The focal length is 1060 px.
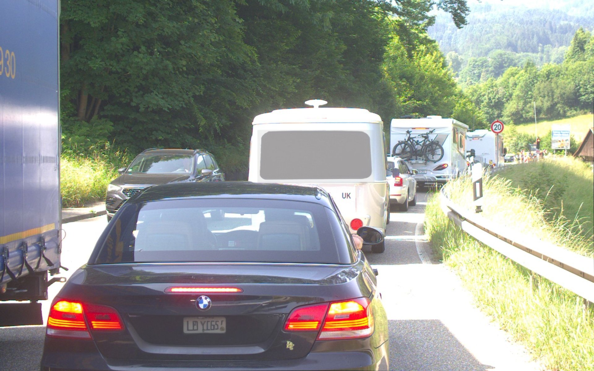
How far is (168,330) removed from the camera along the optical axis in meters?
4.72

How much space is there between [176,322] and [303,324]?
56cm

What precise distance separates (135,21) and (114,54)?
4.80 feet

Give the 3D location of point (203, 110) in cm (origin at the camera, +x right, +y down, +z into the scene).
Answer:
(-311, -242, 3610)

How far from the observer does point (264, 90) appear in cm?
4252

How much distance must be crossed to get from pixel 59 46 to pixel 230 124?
29.1 meters

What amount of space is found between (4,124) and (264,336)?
3185mm

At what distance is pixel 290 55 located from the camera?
4540cm

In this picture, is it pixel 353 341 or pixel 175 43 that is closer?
pixel 353 341

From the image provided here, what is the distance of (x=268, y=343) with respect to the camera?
15.4 feet

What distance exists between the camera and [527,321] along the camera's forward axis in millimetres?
8682

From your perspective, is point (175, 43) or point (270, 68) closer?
point (175, 43)

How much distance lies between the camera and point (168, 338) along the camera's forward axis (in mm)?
4708

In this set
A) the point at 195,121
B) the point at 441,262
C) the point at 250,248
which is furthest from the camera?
the point at 195,121

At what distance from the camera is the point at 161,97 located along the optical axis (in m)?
34.0

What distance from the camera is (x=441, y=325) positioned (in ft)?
31.3

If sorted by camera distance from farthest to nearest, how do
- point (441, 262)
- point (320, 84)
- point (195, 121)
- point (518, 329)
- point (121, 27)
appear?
point (320, 84) → point (195, 121) → point (121, 27) → point (441, 262) → point (518, 329)

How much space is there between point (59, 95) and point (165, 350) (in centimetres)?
446

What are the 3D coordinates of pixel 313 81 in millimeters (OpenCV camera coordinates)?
(837, -4575, 48501)

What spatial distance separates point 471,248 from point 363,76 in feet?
168

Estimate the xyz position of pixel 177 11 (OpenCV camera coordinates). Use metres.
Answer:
(-3.78, -5.42, 34.02)

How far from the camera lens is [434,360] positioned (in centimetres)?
794

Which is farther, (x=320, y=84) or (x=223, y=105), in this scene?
(x=320, y=84)
